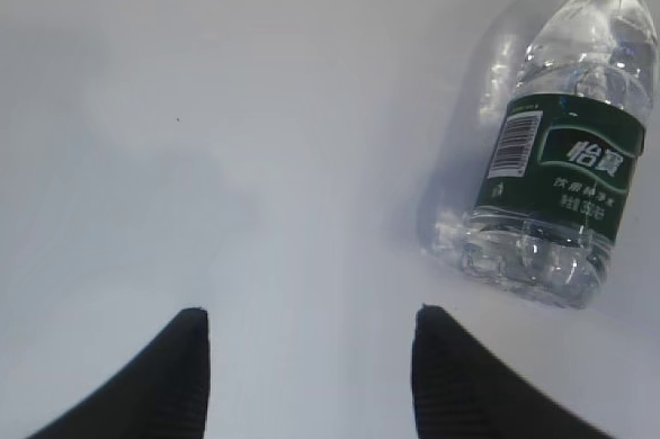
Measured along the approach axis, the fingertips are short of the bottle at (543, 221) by 11.1 centimeters.
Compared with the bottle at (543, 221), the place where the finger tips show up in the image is lower.
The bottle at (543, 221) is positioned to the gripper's right.
